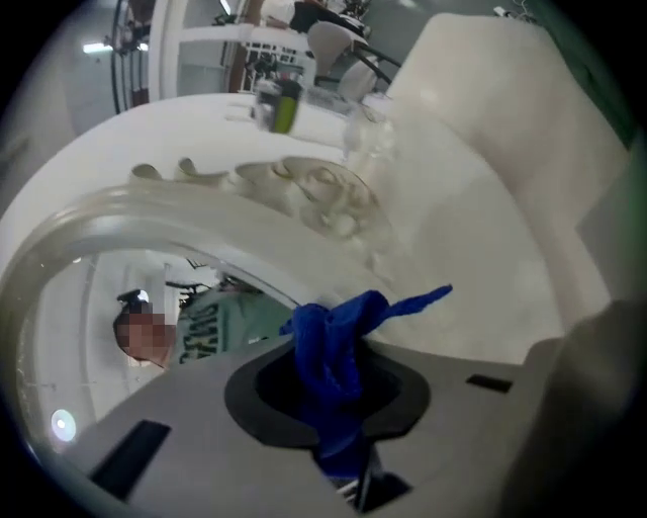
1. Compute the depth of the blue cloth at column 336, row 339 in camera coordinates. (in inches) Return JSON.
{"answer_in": 2.9}
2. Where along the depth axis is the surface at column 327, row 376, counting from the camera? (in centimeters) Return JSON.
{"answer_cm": 6.8}
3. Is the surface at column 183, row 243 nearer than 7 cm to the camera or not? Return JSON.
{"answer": false}
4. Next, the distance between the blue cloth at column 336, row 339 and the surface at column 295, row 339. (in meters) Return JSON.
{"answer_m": 0.022}
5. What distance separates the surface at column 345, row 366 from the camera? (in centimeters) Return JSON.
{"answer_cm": 7.0}
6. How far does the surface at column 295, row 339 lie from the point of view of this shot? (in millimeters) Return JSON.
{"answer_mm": 77}
